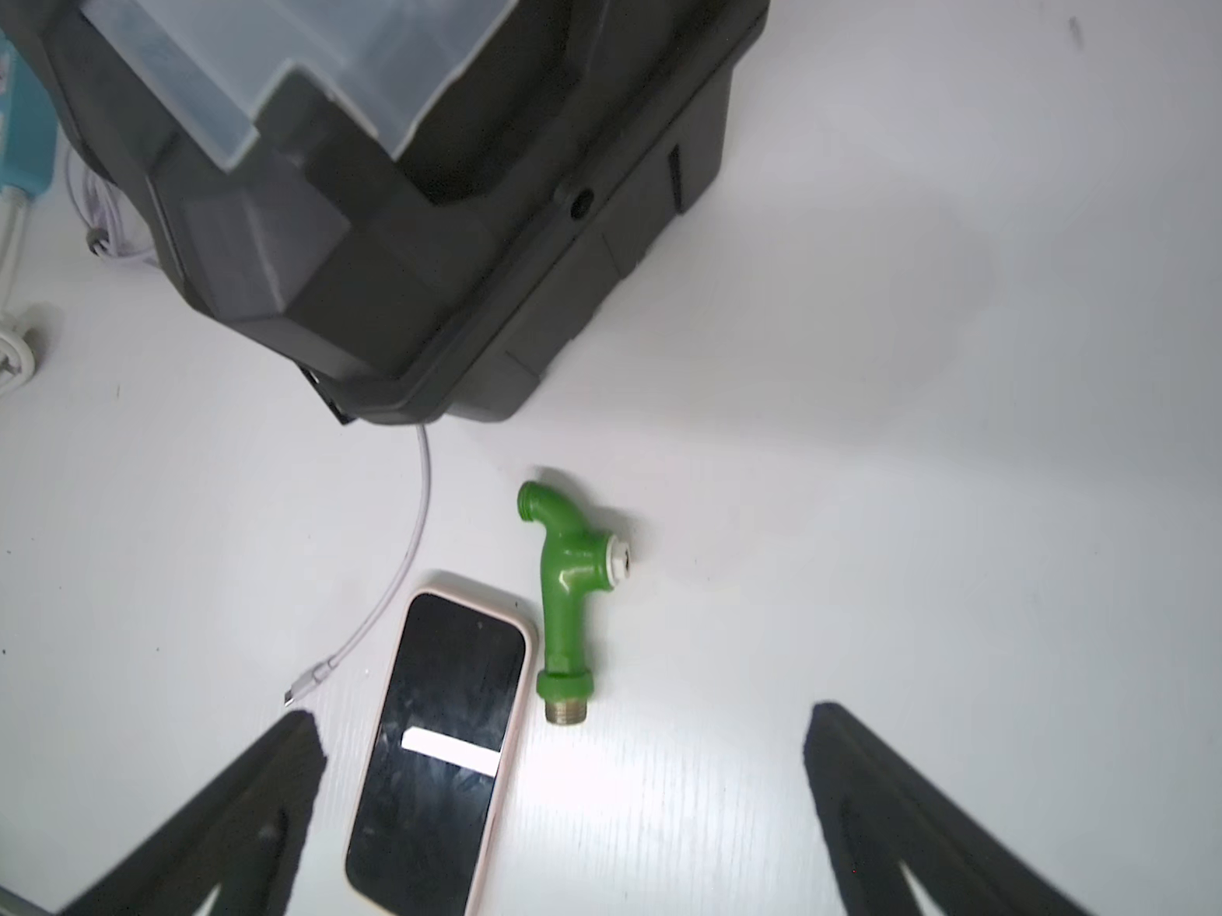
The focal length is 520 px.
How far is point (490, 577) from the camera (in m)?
0.282
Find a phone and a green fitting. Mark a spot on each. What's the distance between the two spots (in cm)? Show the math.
Phone: at (464, 655), depth ≈ 27.3 cm
Green fitting: at (583, 557), depth ≈ 24.8 cm
Difference in the image plane ≈ 8.0 cm
Depth difference = 27.3 − 24.8 = 2.5 cm
Total distance = √(difference in the image plane² + depth difference²) = √(8.0² + 2.5²) = 8.4 cm
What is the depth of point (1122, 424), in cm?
21.6
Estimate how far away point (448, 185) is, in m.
0.146
